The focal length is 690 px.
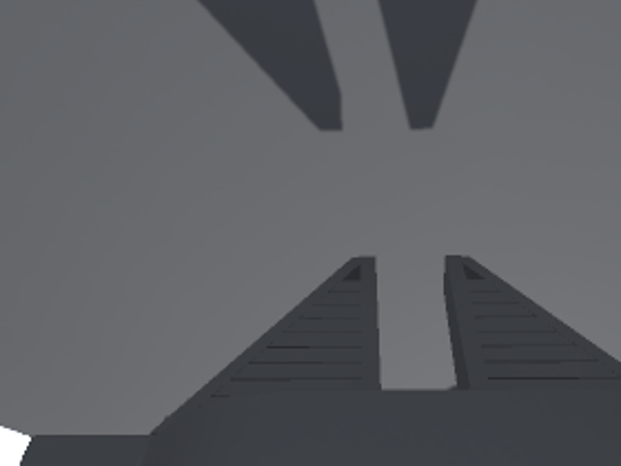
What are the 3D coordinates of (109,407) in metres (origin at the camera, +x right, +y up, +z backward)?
(-0.061, -0.052, -0.218)

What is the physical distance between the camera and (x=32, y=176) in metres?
0.165

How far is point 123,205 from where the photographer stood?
169 mm

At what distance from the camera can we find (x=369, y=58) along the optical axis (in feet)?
0.463

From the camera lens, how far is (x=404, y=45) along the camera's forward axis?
0.139 metres

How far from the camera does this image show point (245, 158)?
0.159 metres

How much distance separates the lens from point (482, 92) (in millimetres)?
145

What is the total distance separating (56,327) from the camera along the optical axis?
0.197 meters

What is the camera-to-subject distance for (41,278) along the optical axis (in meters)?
0.185

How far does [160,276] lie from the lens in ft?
0.600
